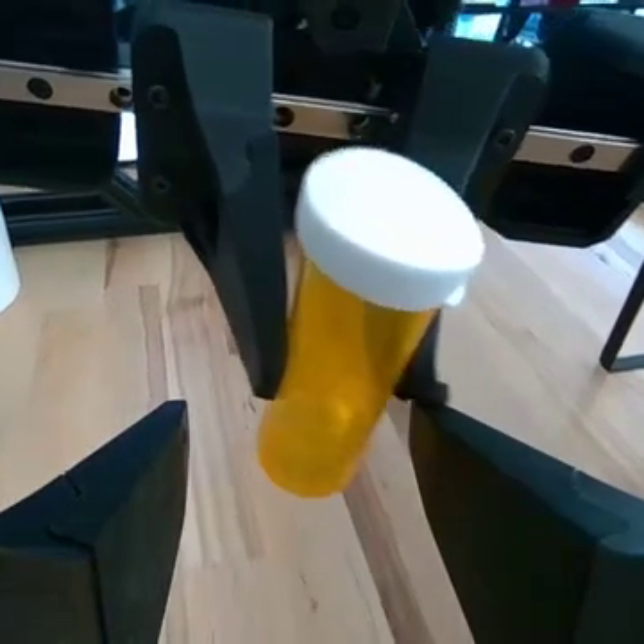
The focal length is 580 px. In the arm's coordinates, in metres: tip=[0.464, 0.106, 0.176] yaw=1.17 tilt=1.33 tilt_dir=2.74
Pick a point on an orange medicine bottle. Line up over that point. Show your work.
Orange medicine bottle: at (389, 231)
Spot straight below the gripper: (311, 421)
Gap right in the picture ≈ 0.009 m
Gap up in the picture ≈ -0.004 m
Picture right, in the arm's axes = (cos(yaw), sin(yaw)) = (cos(1.17), sin(1.17)) = (0.390, 0.921)
Picture up, in the arm's axes = (-sin(yaw), cos(yaw)) = (-0.921, 0.390)
Move = gap right × picture right + gap up × picture up = 0.009 × (0.390, 0.921) + (-0.004) × (-0.921, 0.390) = (0.007, 0.007) m
Goal = tip + move = (0.464, 0.106) + (0.007, 0.007) = (0.471, 0.113) m
Length of the move = √(0.007² + 0.007²) = 0.010 m
Lined up before moving (within 0.02 m)? 0.010 < 0.02, so yes
